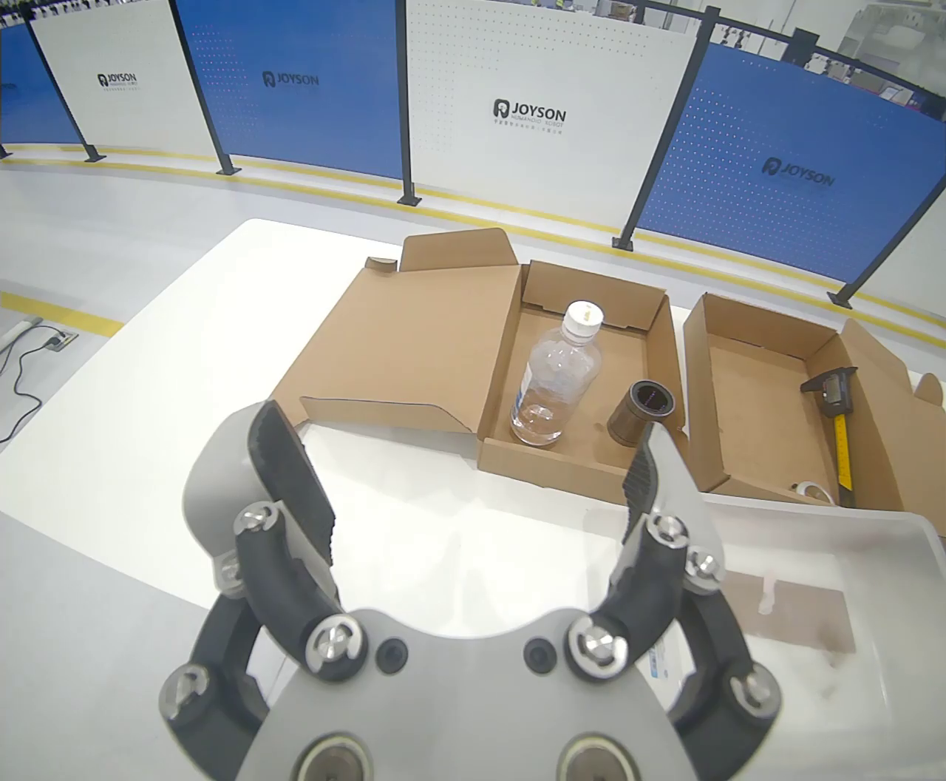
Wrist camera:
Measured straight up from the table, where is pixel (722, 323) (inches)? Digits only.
0.8
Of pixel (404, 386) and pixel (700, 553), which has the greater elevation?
pixel (700, 553)
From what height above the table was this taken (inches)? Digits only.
14.6
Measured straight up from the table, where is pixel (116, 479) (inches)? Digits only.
0.0
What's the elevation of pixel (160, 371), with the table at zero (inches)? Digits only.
0.0
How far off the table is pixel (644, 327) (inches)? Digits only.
0.6
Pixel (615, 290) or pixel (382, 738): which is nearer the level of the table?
pixel (615, 290)
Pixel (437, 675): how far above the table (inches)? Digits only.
11.8
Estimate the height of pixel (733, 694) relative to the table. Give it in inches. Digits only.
11.6
